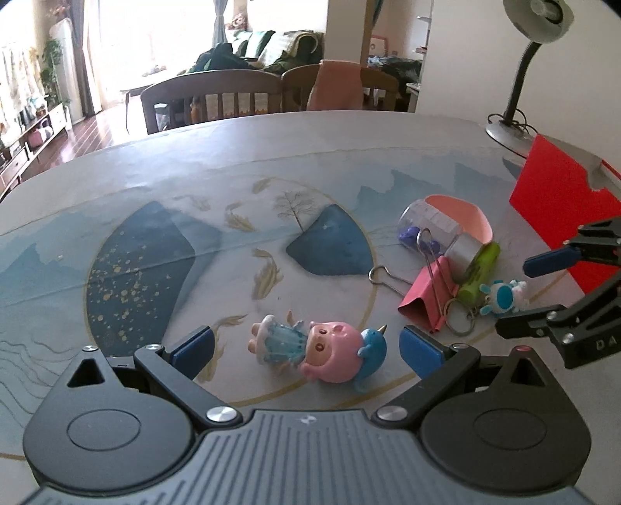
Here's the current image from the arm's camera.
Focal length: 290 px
### Range to the pig figurine @ column 311, row 350? Round it. Answer in a sentence.
The camera is 14 centimetres from the pig figurine @ column 311, row 350.

### Are the camera and the desk @ column 272, row 155 less than 20 centimetres apart? Reply YES or NO.
NO

### Which one is less deep in the scene, the spot at pixel column 175, row 178 or the spot at pixel column 127, row 105? Tell me briefly.
the spot at pixel column 175, row 178

### Depth of the spot at pixel column 366, row 480 from the viewer? Round it. Tell me briefly.
4 centimetres.

